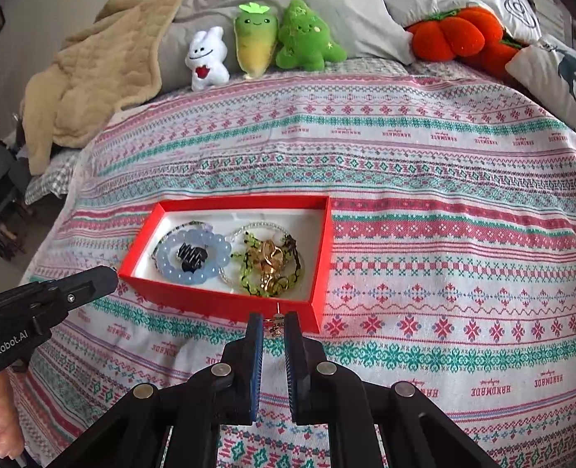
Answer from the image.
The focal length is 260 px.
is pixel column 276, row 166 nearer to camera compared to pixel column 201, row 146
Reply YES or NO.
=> YES
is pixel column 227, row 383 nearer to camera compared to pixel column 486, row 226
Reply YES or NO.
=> YES
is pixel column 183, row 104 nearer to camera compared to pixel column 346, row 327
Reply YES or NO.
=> NO
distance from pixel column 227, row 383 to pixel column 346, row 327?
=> 132mm
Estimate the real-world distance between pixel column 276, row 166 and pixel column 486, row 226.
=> 245mm
